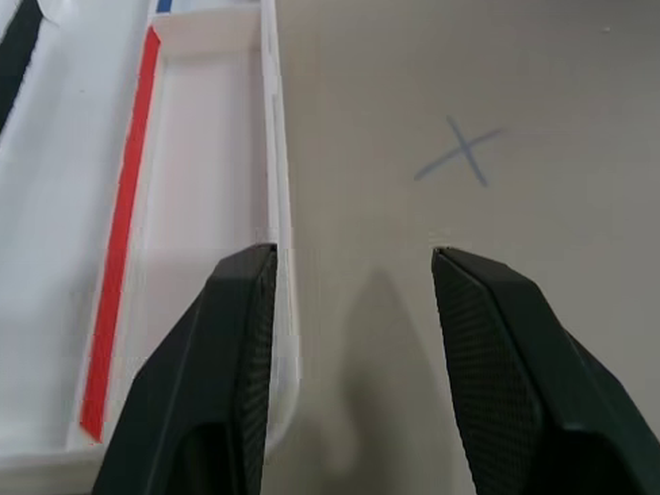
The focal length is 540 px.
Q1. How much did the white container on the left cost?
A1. I can't tell its price from what I see.

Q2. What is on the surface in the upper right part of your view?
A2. A blue X mark

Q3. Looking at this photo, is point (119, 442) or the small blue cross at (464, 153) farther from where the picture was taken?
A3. the small blue cross at (464, 153)

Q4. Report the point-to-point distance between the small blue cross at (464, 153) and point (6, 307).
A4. 5.0 inches

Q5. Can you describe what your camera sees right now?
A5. My two dark gripper fingers reach in from the bottom of the view, over a plain beige-grey surface with a blue X on it. On the left is a white tray-like container with raised edges and a red strip running along it.

